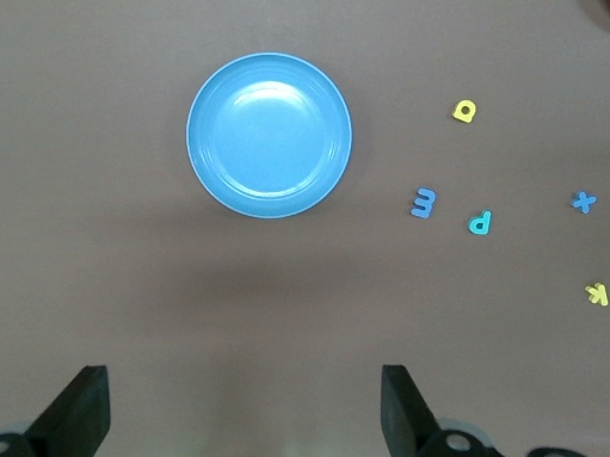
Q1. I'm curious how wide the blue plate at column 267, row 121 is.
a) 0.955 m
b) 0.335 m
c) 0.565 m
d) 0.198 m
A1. d

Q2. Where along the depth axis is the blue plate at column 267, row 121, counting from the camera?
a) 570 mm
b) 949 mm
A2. a

